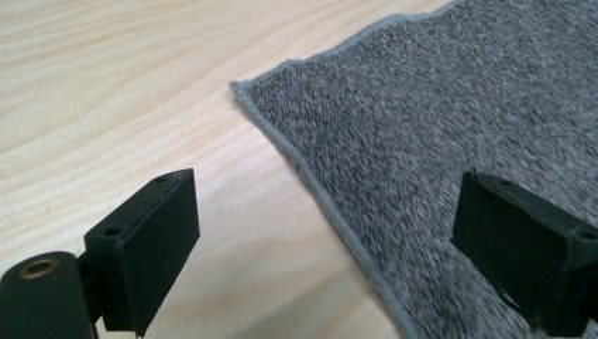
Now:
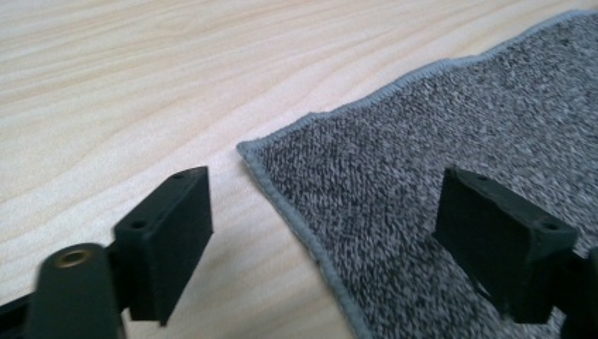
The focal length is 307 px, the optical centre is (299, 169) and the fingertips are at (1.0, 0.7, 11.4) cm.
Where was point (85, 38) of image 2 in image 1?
[94, 8]
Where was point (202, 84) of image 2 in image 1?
[198, 41]
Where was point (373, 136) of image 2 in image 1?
[339, 74]
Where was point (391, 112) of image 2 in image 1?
[355, 57]
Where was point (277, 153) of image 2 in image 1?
[262, 90]
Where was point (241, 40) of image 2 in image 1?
[229, 6]
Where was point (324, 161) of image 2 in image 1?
[300, 92]
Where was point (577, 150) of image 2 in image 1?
[508, 83]
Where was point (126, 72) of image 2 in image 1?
[132, 34]
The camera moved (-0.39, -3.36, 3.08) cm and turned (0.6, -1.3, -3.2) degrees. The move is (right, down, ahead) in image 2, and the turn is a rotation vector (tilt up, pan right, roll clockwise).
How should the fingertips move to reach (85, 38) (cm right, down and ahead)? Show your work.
Same point in image 1: (94, 8)
Lens distortion: small
With the camera's turn undone = (94, 8) rotated by (-0.6, 1.3, 3.2) degrees = (114, 4)
Disparity in y = 4 - 38 = -34 px
Pixels from centre = 4 - 169 = -165 px
Depth = (focal length · move down - pixels from centre · move ahead) / disparity = (307 · (-3.36) - (-165) · 3.08) / (-34) = (-1031.52 - (-508.2)) / (-34) = -523.32 / (-34) = 15.4 cm
Right of the camera ≈ -10.9 cm
Down from the camera ≈ -6.6 cm
From the fingertips = (right, down, depth) - fingertips = (-10.9, -6.6, 15.4) - (1.0, 0.7, 11.4) = (-11.9, -7.3, 4.0) cm
Between the fingers? no
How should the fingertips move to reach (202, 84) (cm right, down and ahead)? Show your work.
Same point in image 1: (198, 41)
Lens distortion: small
With the camera's turn undone = (198, 41) rotated by (-0.6, 1.3, 3.2) degrees = (213, 40)
Disparity in y = 40 - 84 = -44 px
Pixels from centre = 40 - 169 = -129 px
Depth = (focal length · move down - pixels from centre · move ahead) / disparity = (307 · (-3.36) - (-129) · 3.08) / (-44) = (-1031.52 - (-397.32)) / (-44) = -634.2 / (-44) = 14.4 cm
Right of the camera = (x - centre x) · depth / focal length = (202 - 299) · 14.4 / 307 = -4.5 cm
Down from the camera = (y - centre y) · depth / focal length = (84 - 169) · 14.4 / 307 = -4.0 cm
From the fingertips = (right, down, depth) - fingertips = (-4.5, -4.0, 14.4) - (1.0, 0.7, 11.4) = (-5.5, -4.7, 3.0) cm
Between the fingers? no
